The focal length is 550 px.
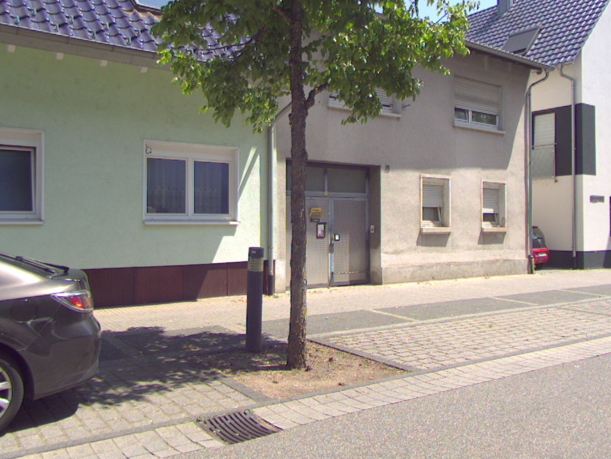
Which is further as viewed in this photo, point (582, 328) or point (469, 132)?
point (469, 132)

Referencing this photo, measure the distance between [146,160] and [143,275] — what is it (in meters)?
2.05

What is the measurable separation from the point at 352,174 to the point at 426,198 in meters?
2.49

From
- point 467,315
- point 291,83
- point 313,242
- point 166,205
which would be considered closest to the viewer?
point 291,83

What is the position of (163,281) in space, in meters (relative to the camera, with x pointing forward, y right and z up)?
(9.76, -2.58, -0.91)

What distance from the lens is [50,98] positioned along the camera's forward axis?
8384 mm

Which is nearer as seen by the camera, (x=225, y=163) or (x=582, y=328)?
(x=582, y=328)

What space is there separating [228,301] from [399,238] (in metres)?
5.58

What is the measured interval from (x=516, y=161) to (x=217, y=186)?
407 inches

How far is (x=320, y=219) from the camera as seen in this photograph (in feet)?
41.6

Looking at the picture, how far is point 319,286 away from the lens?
12318 millimetres

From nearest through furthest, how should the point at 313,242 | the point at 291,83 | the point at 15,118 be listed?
the point at 291,83, the point at 15,118, the point at 313,242

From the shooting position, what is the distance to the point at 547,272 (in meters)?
16.8

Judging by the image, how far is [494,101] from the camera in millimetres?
16628

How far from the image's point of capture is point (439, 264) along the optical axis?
14.8 metres

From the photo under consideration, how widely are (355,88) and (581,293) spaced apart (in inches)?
301

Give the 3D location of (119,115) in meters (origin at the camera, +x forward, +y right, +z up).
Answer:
(9.12, -3.22, 1.90)

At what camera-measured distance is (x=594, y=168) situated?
2033 centimetres

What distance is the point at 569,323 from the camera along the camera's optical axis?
864 cm

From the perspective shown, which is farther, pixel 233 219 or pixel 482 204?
pixel 482 204

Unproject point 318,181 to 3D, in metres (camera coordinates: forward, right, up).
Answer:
(12.61, 0.27, 1.06)

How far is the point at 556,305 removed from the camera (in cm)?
1066

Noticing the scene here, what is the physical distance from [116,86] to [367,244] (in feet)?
23.3
